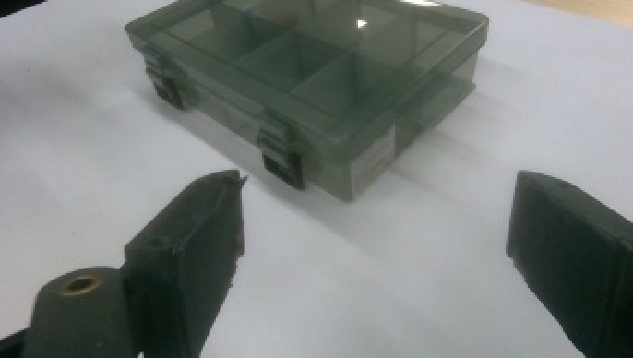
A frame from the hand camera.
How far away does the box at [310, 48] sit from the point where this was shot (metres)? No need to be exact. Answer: Roughly 0.25 meters.
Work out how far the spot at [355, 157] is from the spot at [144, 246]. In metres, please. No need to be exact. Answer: The distance is about 0.12 meters.
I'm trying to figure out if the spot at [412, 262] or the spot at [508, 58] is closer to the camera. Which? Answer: The spot at [412, 262], I think.
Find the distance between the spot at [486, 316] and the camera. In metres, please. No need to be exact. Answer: 0.16 meters, roughly.
